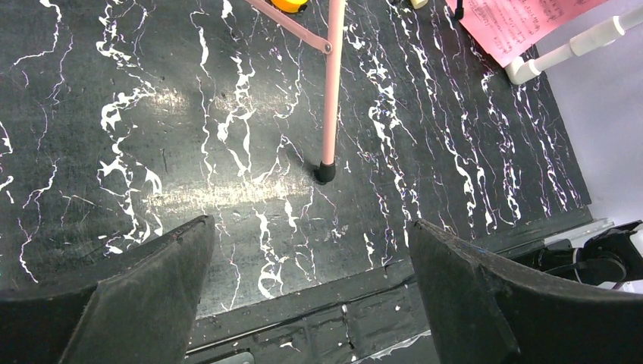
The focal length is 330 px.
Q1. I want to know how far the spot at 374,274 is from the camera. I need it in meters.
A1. 0.407 m.

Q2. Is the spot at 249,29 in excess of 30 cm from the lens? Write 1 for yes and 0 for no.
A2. 1

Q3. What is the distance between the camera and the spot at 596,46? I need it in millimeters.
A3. 530 mm.

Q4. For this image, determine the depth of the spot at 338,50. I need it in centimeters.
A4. 29.6 cm.

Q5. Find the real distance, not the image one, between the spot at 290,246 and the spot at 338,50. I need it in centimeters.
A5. 20.7 cm.

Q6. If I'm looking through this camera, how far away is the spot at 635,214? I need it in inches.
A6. 26.1 in.

